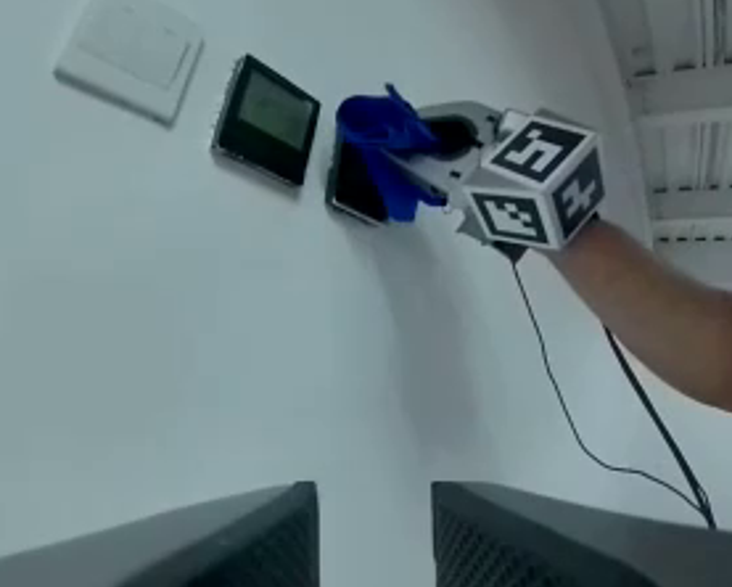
Input: What is the range offset of the dark control panel at (268, 117) behind the white switch plate at (133, 54)?
Output: Approximately 8.0 centimetres.
Input: Checking: how far is the blue cloth at (384, 154) from my camera right now?
Output: Approximately 36.6 centimetres.
Input: What's the as-the-crow-flies distance from the blue cloth at (384, 154) to the dark control panel at (268, 117)?
Output: Approximately 11.5 centimetres.
Input: the depth at the point at (294, 310)?
Output: Approximately 34.4 centimetres.
Input: What is the distance between the camera and the point at (157, 371)?
Output: Approximately 25.6 centimetres.
Input: Is the point at (284, 461) further back in the scene than the point at (482, 450)? (yes/no)
Output: No.
